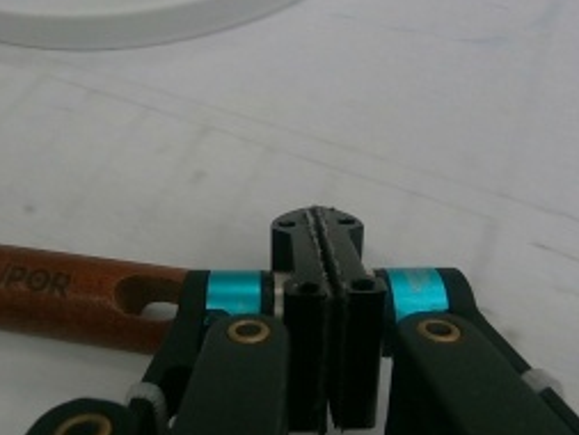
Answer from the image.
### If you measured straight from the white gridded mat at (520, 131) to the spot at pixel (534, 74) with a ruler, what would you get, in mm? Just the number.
24

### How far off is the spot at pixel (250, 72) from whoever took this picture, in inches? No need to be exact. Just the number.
6

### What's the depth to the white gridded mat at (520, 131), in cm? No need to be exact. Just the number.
14

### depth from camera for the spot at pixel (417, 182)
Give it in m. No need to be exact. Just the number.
0.13

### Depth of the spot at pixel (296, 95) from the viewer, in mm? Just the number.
146

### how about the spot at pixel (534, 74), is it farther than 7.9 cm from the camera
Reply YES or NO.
YES

